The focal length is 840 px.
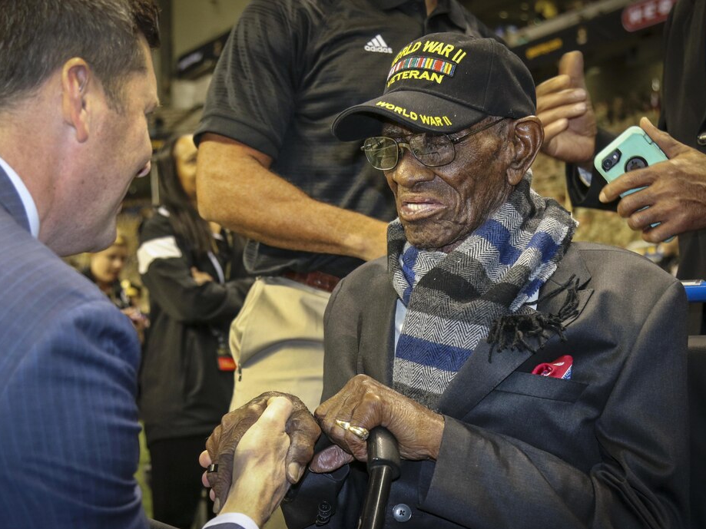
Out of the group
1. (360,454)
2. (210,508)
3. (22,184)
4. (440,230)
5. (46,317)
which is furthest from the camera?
(210,508)

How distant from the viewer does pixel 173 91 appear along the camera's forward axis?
49.2ft

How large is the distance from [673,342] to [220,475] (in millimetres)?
989

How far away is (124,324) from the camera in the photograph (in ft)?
3.98

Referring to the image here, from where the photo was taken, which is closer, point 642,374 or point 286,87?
point 642,374

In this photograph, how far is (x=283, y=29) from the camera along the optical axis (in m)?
2.57

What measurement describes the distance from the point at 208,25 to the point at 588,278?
14.4 metres

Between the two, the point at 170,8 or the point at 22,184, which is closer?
the point at 22,184

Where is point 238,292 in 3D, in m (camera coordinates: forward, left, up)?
(4.24, 0.58, -0.14)

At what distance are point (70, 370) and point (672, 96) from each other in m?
2.51

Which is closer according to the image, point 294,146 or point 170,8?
point 294,146

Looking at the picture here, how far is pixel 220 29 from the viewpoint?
48.8 ft

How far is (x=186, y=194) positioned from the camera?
4558 mm

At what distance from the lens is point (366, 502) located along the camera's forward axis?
1557 mm

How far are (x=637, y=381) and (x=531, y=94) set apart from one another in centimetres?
78

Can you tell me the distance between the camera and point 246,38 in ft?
8.44

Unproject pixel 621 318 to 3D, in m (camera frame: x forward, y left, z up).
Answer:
(1.80, -0.57, -0.11)

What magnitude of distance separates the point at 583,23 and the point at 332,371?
853 centimetres

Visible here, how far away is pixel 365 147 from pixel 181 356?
96.3 inches

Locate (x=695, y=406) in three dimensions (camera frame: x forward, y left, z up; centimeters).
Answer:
(190, -77, -32)

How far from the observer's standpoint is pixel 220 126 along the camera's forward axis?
2512 millimetres

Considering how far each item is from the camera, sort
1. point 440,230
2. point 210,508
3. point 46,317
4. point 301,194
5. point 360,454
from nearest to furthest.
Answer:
point 46,317, point 360,454, point 440,230, point 301,194, point 210,508

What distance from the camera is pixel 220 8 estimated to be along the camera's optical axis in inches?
586
